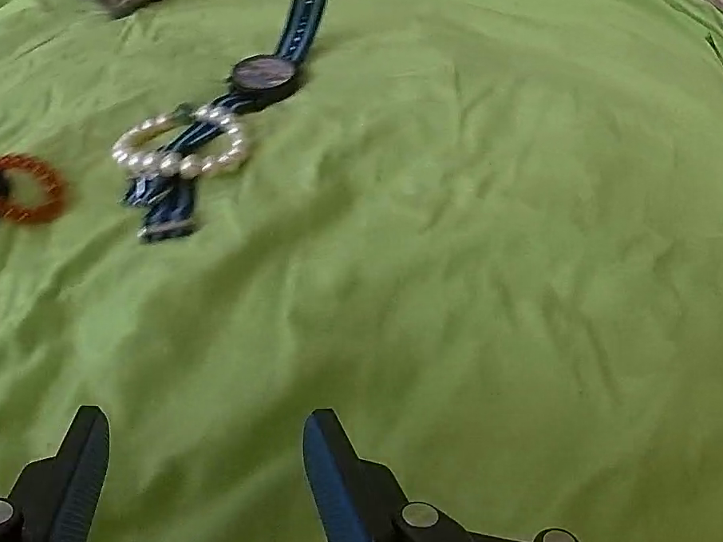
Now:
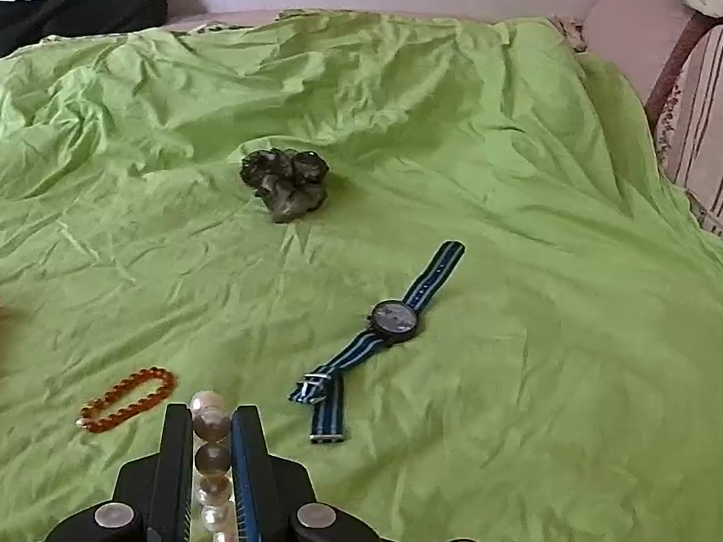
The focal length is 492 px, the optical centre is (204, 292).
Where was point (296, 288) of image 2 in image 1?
[133, 69]
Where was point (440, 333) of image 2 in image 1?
[332, 79]
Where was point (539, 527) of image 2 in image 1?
[537, 317]
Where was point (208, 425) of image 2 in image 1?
moved
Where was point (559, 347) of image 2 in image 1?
[505, 77]
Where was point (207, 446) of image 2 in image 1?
moved
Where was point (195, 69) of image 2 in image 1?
out of view
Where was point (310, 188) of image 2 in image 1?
out of view
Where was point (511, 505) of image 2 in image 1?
[485, 285]
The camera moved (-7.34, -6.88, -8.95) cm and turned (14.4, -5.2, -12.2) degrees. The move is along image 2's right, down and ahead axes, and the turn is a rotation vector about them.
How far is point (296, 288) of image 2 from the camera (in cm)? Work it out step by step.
Match in image 1: (133, 69)
Lens distortion: too large to triangulate
Estimated depth: about 41.9 cm
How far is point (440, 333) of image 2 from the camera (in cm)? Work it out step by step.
Match in image 1: (332, 79)
Lens distortion: too large to triangulate
Estimated depth: about 36.0 cm
